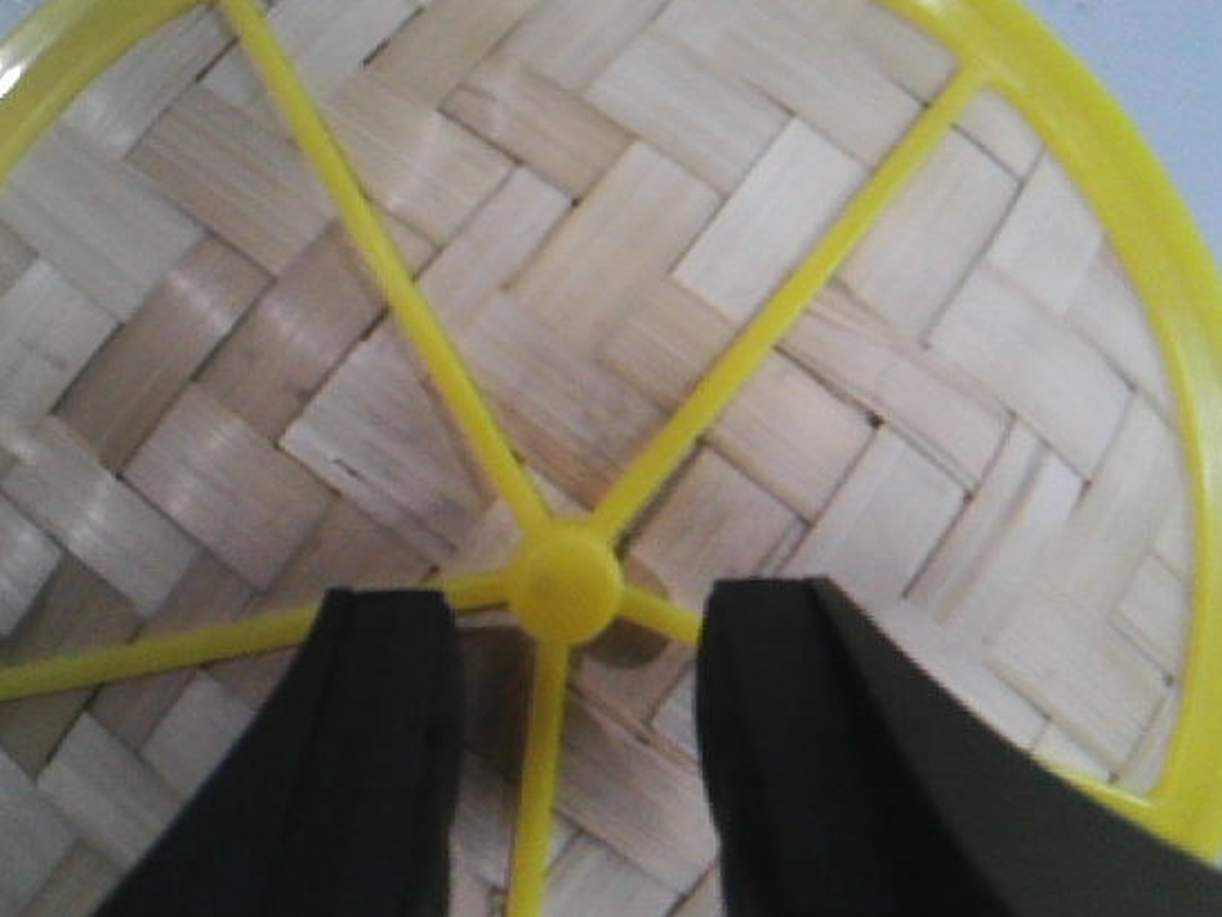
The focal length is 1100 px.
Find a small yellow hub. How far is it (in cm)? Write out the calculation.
Position in the image: (563, 574)
Edge pixels: (522, 543), (606, 626)
Span in the image = √((606 − 522)² + (626 − 543)²) = 118 px
Physical span ≈ 1.4 cm
Distance = focal length × physical span / span in the image = 1100 × 1.4 / 118 = 13.1 cm
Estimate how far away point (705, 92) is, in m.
0.157
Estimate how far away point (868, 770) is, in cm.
8.6
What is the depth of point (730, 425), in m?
0.146
